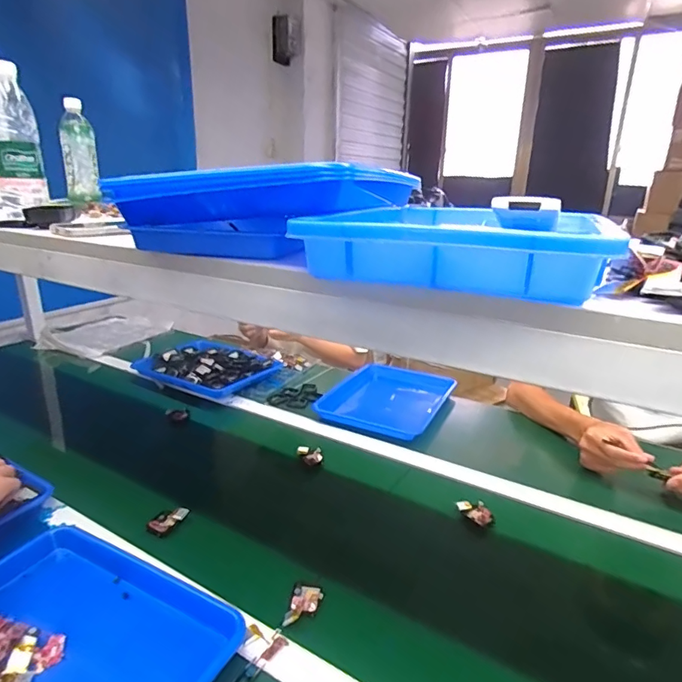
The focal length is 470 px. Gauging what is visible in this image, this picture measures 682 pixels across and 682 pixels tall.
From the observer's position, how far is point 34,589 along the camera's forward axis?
568mm

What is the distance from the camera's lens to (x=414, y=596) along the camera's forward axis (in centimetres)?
73.8

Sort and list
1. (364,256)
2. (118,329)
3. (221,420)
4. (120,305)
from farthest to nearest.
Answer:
(120,305), (118,329), (221,420), (364,256)

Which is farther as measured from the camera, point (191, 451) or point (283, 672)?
point (191, 451)

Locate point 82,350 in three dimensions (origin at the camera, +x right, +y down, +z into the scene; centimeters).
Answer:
(-71.9, 2.7, 131.4)

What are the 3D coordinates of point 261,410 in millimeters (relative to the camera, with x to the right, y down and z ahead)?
(-174, 151, 1028)

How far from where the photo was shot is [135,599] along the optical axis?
560mm

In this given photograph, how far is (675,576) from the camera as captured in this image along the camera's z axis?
680mm

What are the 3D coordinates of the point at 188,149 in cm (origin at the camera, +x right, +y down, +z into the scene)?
(-78.9, -98.9, 244.2)

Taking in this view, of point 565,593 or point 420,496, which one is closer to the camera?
point 420,496

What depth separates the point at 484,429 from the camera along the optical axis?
1.025 m

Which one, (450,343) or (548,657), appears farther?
(548,657)

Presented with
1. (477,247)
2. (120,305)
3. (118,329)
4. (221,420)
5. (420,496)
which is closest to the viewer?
(477,247)

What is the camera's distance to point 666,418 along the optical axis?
98.7 centimetres

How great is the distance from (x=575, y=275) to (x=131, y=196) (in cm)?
36.2

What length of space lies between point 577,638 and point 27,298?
5.413 feet

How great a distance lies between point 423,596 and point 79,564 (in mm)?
494

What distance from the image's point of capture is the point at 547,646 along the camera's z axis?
41.59 inches

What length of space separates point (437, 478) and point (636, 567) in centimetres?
32.1

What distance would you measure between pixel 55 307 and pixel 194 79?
4.154ft

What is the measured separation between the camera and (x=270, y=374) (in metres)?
1.166

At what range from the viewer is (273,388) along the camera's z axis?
3.695 feet

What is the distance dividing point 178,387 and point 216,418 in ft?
0.507
